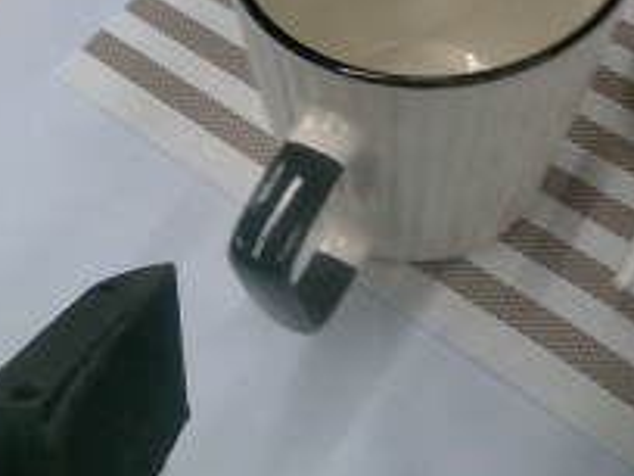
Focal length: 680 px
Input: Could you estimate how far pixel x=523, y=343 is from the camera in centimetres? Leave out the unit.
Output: 19.8
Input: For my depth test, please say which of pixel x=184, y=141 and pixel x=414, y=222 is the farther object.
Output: pixel x=184, y=141
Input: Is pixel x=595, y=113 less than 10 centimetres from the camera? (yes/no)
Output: no
